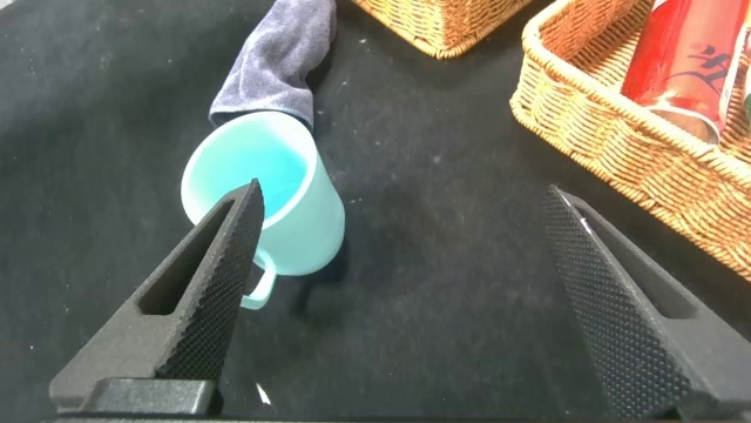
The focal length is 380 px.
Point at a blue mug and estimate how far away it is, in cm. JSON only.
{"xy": [276, 194], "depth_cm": 27.4}
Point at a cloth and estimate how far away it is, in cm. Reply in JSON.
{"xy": [276, 65], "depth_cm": 32.9}
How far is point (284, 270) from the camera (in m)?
0.253
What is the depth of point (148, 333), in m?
0.073
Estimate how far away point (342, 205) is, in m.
0.275
